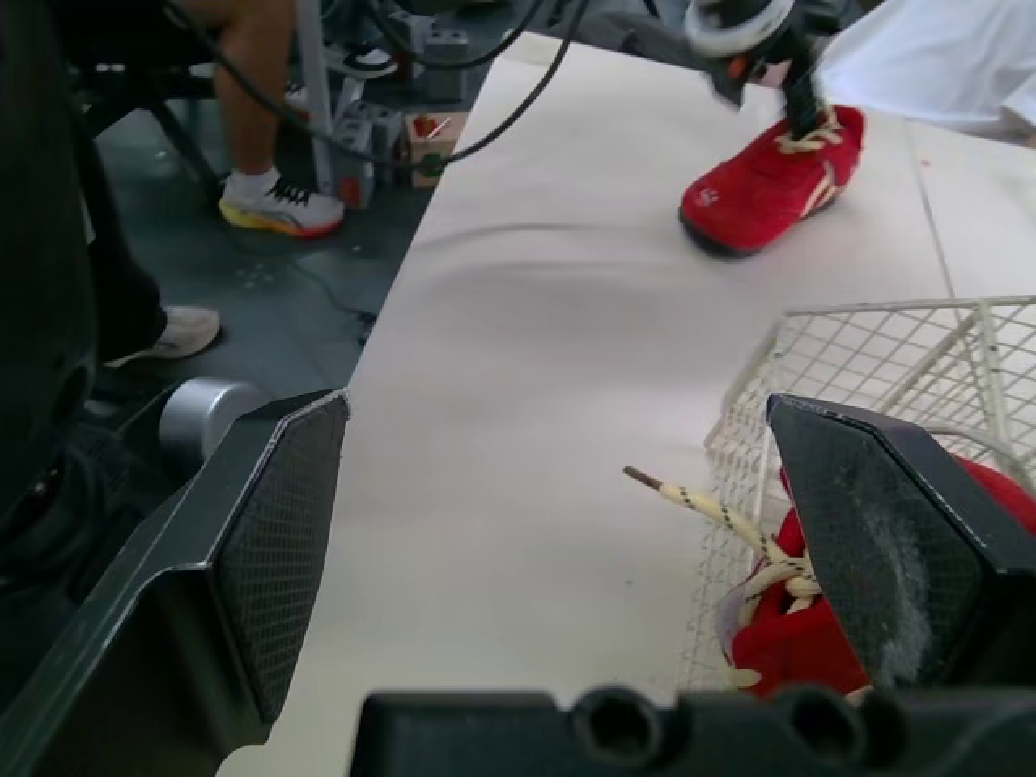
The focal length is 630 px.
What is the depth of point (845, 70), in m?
0.805
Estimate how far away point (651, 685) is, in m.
0.268
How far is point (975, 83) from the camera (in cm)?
76.0
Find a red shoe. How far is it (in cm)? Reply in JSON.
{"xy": [782, 178], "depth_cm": 42.9}
